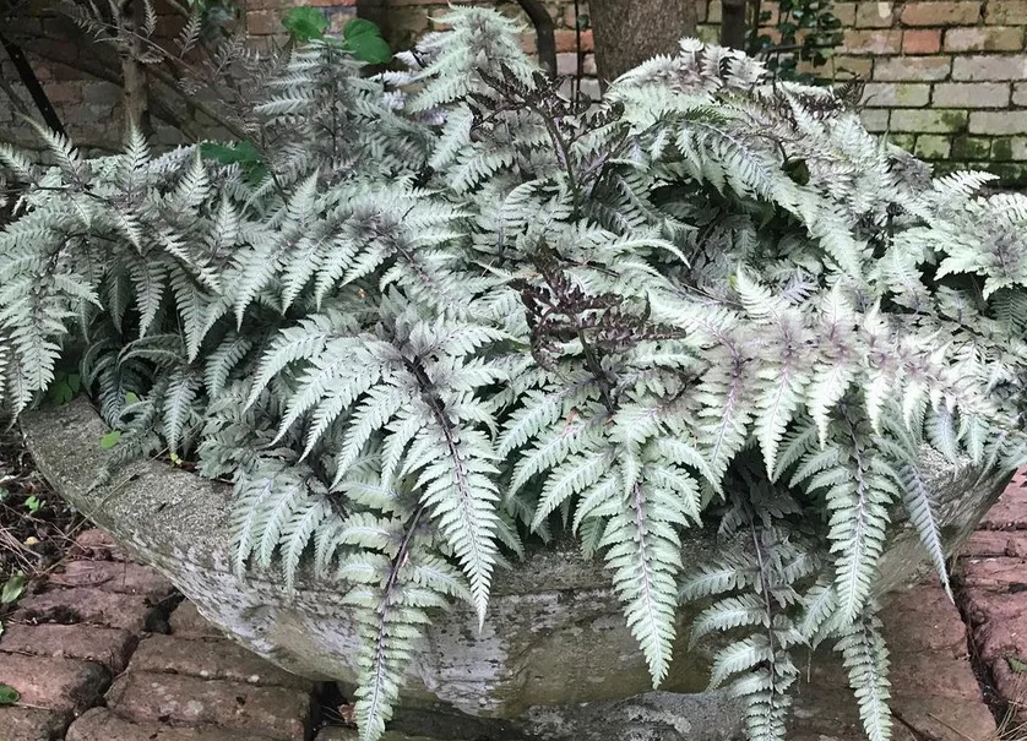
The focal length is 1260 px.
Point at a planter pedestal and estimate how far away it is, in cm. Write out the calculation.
Position in the image: (456, 664)
Edges: (44, 473), (905, 583)
Span in the image = √((905 − 44)² + (583 − 473)²) = 868 px
True span ≈ 73.3 cm
Depth = focal length × true span / span in the image = 1260 × 73.3 / 868 = 106.4 cm
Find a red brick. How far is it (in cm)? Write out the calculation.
Position in the image: (211, 662)
Edges: (136, 649), (309, 680)
Span in the image = √((309 − 136)² + (680 − 649)²) = 176 px
True span ≈ 18.8 cm
Depth = focal length × true span / span in the image = 1260 × 18.8 / 176 = 134.6 cm
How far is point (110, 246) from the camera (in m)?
1.145
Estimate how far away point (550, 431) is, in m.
0.996
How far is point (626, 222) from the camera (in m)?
1.173
